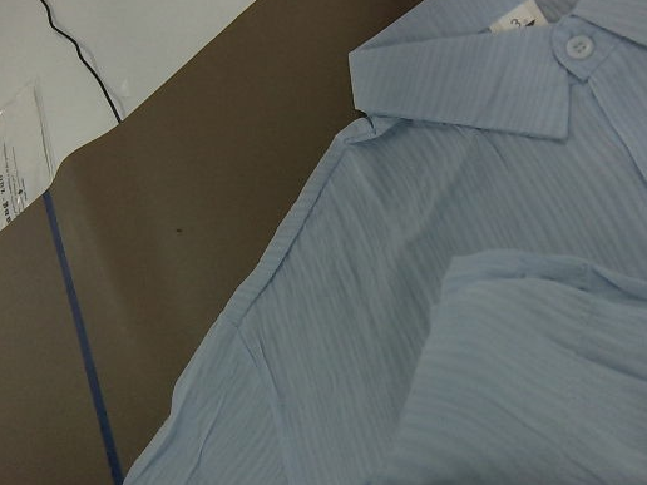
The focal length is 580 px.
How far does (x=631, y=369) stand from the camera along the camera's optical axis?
9.60 inches

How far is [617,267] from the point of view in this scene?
27.7 cm

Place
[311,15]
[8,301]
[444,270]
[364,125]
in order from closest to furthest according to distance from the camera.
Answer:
1. [444,270]
2. [364,125]
3. [311,15]
4. [8,301]

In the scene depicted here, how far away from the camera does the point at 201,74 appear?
425mm

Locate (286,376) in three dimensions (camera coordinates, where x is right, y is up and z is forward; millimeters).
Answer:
(-23, -82, 355)

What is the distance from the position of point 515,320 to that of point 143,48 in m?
0.52

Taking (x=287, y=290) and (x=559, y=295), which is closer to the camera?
(x=559, y=295)

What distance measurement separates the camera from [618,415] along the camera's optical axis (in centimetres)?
23.3

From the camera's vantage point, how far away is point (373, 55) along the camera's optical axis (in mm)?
349

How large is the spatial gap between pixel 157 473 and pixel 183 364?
0.07 meters

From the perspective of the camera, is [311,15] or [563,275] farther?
[311,15]

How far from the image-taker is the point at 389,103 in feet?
1.11

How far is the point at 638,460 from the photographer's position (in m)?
0.23

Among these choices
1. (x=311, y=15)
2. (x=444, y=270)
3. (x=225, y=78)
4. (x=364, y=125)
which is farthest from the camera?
(x=225, y=78)

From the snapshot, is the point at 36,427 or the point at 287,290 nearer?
the point at 287,290

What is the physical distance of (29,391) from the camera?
18.54 inches

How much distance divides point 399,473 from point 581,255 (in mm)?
140

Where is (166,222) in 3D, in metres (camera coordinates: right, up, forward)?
(-0.116, 0.015, 0.423)

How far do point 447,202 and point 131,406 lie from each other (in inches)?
10.47

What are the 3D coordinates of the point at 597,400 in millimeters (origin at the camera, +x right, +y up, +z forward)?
(107, -62, 234)

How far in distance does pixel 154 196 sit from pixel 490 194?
248 mm

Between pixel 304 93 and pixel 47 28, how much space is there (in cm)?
50.6

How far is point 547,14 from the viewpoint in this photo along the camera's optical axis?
0.31 metres
